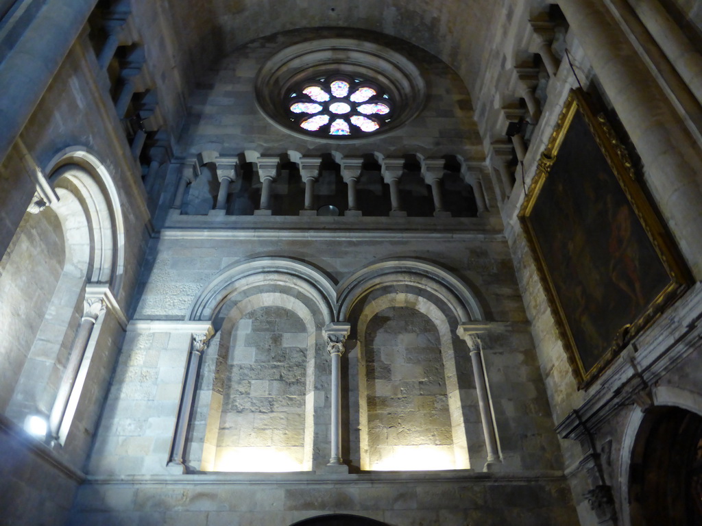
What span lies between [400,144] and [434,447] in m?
5.80

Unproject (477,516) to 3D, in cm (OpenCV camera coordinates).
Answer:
(149, 299, 654)

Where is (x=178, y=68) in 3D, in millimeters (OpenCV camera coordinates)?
(-3346, -3771, 10766)

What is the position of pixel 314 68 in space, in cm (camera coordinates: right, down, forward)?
(-85, -450, 1286)

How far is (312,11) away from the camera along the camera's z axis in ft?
43.0

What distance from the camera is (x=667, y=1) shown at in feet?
18.4

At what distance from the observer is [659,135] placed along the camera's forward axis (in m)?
4.95

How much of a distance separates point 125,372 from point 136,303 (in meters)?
1.11

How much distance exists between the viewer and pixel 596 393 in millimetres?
6055

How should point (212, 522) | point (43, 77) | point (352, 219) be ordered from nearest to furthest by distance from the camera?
point (43, 77)
point (212, 522)
point (352, 219)

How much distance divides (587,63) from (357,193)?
16.4 ft

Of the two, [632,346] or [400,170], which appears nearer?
[632,346]

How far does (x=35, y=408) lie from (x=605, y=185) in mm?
6727

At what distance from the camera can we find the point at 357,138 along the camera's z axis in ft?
35.6

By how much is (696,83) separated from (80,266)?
7.33 meters

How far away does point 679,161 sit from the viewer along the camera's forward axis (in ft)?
15.6

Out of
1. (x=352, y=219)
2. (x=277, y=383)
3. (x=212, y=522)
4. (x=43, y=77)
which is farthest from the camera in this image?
(x=352, y=219)

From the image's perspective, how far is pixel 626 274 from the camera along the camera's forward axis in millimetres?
5504

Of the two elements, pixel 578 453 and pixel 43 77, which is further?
pixel 578 453

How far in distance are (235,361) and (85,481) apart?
241 cm

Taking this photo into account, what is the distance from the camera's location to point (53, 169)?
6156 mm

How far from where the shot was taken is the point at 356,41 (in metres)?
12.9

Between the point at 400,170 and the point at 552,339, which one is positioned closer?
the point at 552,339
